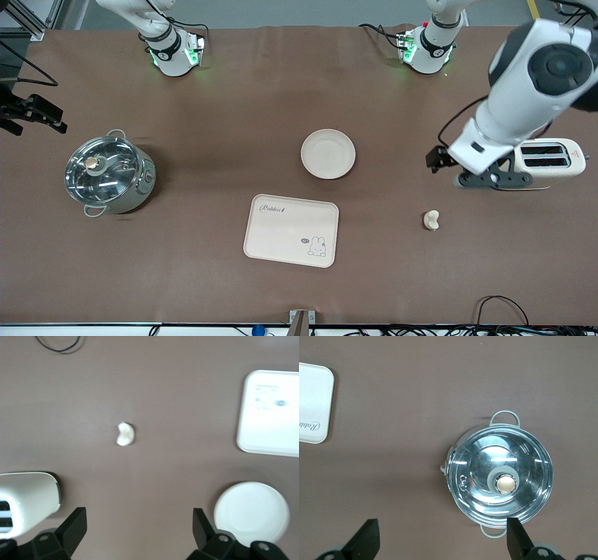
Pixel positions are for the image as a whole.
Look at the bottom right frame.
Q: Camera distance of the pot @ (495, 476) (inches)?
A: About 18.0 inches.
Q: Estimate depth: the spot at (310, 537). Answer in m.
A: Estimated at 0.672 meters.
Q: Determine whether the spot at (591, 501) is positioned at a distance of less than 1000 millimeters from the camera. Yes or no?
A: yes
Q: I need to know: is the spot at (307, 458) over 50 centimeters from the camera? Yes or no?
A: yes
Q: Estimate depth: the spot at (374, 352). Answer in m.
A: 0.608 meters, roughly.
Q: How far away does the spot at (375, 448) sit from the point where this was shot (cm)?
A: Depth: 63.6 centimeters.
